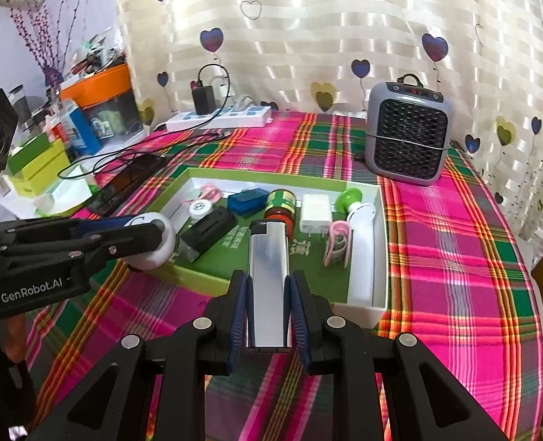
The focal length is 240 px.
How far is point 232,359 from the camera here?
6.9cm

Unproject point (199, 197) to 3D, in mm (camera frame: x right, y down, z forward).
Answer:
(-84, -26, 268)

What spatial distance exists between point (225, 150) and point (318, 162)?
0.538 feet

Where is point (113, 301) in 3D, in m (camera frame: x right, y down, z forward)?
(-0.160, 0.083, 0.192)

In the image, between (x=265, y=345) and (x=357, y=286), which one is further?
(x=357, y=286)

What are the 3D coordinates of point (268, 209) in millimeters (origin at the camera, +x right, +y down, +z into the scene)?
(-2, -10, 229)

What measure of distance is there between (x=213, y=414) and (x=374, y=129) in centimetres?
33.6

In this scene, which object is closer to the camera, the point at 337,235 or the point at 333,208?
the point at 337,235

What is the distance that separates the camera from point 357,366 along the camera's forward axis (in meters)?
0.06

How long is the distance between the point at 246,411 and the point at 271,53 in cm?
59.4

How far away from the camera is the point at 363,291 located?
7.32 inches

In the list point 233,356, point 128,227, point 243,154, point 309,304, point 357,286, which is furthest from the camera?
point 243,154

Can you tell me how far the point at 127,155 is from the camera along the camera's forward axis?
44.8cm

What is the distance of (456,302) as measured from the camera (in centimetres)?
16.1

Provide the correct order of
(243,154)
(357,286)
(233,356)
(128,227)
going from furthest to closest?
1. (243,154)
2. (357,286)
3. (128,227)
4. (233,356)

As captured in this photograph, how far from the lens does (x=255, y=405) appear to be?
5.03 inches

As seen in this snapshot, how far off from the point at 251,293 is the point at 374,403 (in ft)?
0.27

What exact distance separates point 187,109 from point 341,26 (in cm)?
46.8

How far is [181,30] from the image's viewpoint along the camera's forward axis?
1.414 ft

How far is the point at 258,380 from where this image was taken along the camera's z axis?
0.14m

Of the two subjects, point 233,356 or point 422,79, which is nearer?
point 233,356

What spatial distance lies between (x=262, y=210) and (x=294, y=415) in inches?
8.15

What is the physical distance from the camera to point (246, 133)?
0.45 meters
